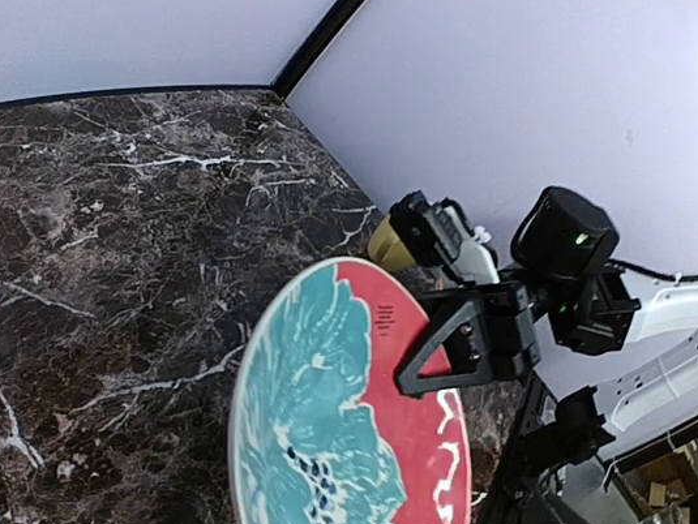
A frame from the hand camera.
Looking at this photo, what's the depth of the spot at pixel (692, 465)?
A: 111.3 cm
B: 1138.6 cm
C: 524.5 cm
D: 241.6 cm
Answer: D
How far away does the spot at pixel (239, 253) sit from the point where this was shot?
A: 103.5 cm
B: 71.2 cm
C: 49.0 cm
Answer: C
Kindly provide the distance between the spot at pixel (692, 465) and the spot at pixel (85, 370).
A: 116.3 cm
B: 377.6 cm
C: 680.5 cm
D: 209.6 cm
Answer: B
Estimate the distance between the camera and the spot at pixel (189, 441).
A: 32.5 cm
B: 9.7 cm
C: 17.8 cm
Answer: A
